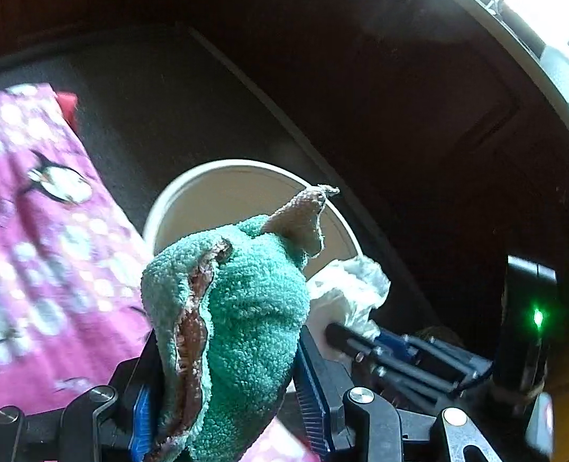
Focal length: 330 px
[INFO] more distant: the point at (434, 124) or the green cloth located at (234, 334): the point at (434, 124)
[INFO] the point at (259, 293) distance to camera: 3.7 inches
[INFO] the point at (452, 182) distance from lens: 33.2 inches
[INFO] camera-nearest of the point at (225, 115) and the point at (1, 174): the point at (1, 174)
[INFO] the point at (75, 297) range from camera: 6.2 inches
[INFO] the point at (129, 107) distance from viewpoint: 36.2 inches
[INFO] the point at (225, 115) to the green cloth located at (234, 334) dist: 43.5 inches
